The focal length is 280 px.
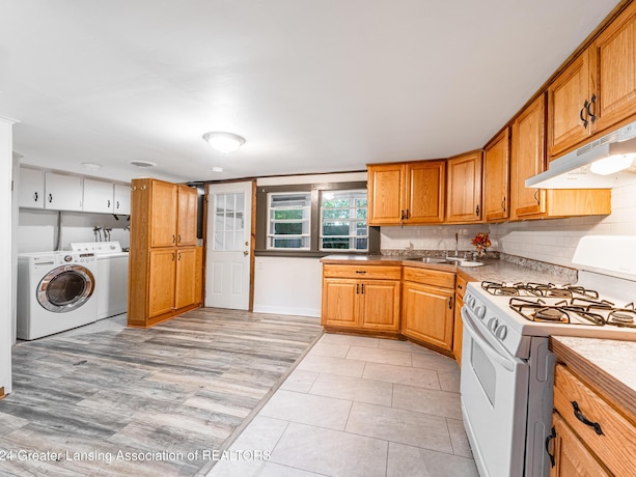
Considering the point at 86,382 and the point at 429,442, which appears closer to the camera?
the point at 429,442

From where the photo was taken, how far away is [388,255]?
386cm

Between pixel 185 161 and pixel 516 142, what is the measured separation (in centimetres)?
339

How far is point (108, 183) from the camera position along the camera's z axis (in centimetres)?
452

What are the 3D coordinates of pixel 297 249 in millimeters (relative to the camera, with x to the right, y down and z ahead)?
(-321, 167, 4301)

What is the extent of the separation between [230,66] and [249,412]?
214 cm

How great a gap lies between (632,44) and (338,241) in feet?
10.8

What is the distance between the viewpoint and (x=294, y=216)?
4351mm

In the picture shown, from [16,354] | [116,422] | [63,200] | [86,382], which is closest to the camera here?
[116,422]

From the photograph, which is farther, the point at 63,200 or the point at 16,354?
the point at 63,200

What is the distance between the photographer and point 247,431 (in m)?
1.71

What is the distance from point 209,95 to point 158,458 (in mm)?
2138

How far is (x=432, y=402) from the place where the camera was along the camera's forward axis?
6.68ft

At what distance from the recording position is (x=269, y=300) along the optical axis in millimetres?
4376

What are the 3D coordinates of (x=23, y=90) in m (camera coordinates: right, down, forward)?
(-1.84, -0.92, 1.74)

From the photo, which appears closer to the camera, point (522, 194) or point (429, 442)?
point (429, 442)

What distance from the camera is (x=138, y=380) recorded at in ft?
7.54

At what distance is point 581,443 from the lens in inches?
30.4

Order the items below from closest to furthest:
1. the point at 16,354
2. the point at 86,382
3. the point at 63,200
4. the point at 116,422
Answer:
the point at 116,422, the point at 86,382, the point at 16,354, the point at 63,200

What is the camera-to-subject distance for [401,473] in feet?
4.71

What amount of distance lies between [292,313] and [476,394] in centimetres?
309

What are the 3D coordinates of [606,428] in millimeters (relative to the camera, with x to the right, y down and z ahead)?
(687, 454, 683)

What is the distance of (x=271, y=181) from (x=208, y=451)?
3.48 m
